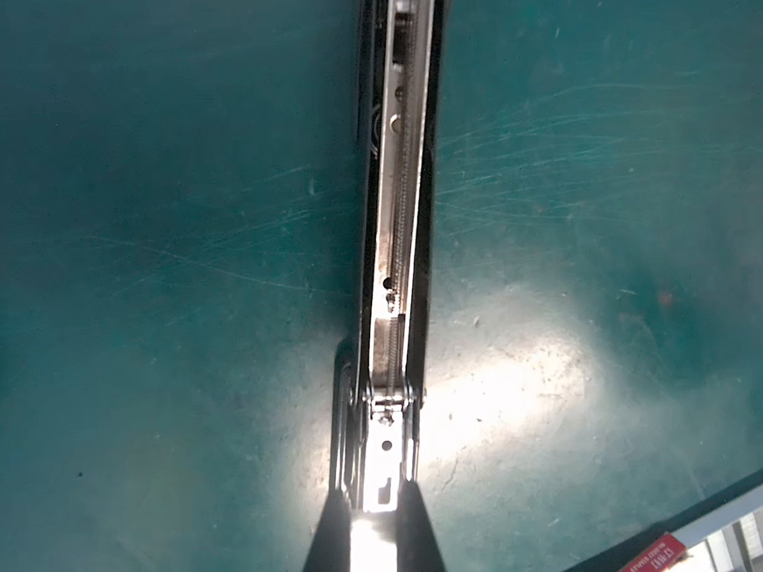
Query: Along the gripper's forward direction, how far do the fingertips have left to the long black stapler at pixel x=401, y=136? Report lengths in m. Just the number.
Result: 0.066
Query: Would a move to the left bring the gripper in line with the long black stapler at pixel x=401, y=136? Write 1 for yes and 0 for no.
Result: 0
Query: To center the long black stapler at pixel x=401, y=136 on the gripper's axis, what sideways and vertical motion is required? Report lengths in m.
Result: 0.011 to the right, then 0.058 up
